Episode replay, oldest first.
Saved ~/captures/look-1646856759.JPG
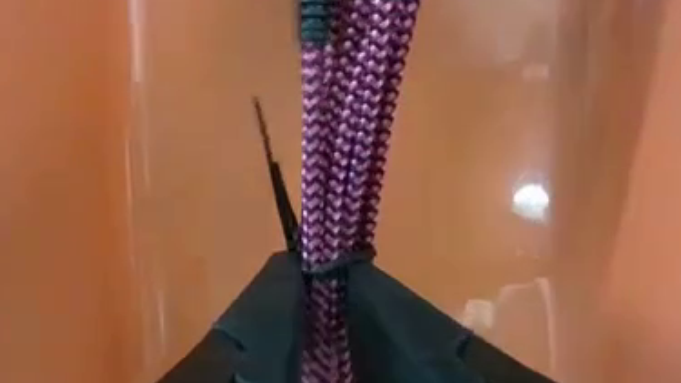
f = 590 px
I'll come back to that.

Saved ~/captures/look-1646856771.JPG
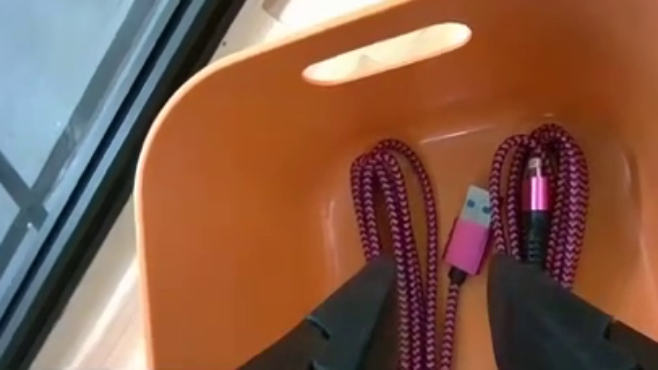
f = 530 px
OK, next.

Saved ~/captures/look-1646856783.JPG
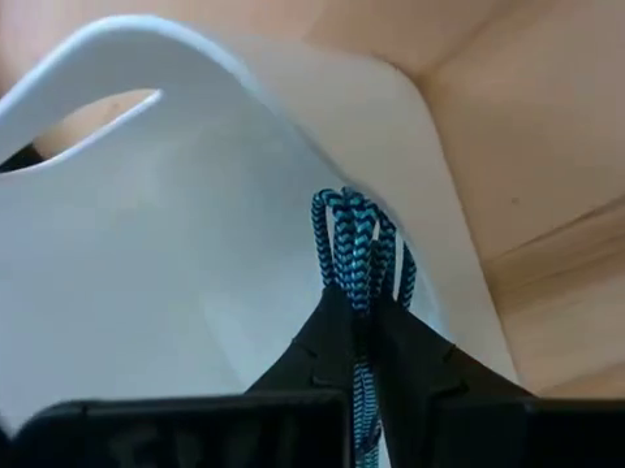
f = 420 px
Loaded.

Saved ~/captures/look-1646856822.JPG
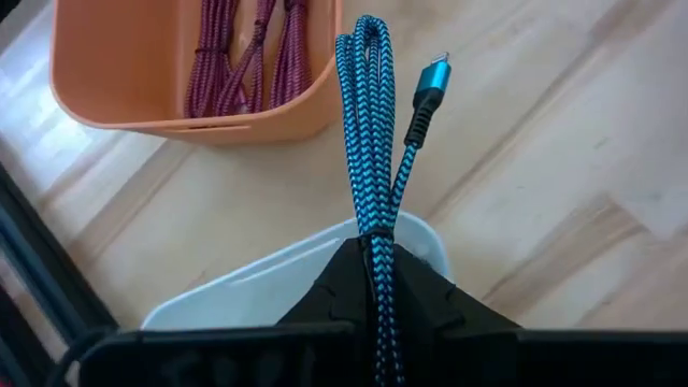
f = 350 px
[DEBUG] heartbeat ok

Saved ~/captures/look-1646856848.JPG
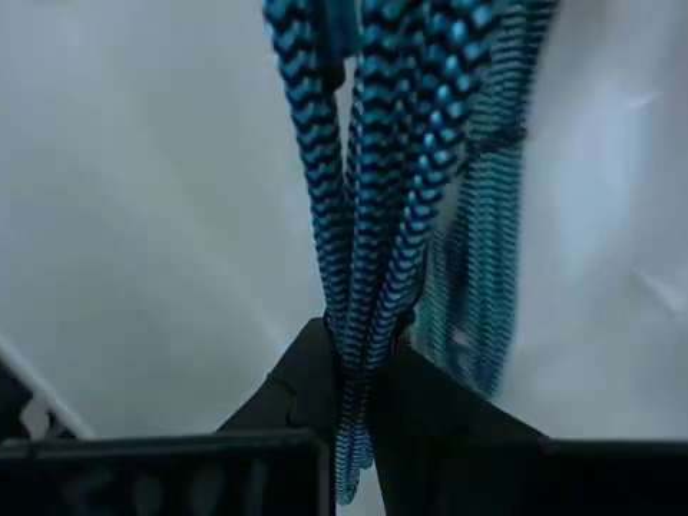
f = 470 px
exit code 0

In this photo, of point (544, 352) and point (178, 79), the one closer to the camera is point (178, 79).
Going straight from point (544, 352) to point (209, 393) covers 5 inches.
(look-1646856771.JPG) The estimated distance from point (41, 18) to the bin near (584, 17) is 76 inches.
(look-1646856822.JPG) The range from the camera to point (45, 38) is 11 inches.
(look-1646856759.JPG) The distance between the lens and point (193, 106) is 6 inches.
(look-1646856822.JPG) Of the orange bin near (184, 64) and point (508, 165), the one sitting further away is the orange bin near (184, 64).
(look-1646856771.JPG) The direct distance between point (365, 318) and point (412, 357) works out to 5 inches.
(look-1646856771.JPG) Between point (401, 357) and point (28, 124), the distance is 71 inches.
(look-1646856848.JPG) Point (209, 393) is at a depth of 7 inches.
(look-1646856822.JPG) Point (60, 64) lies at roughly 7 inches from the camera.
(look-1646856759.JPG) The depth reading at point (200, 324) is 7 inches.
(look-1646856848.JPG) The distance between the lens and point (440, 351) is 6 inches.
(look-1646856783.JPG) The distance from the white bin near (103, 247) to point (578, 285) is 7 inches.
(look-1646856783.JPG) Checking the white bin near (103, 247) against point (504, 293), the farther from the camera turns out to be the white bin near (103, 247).
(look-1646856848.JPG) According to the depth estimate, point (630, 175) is 5 inches from the camera.
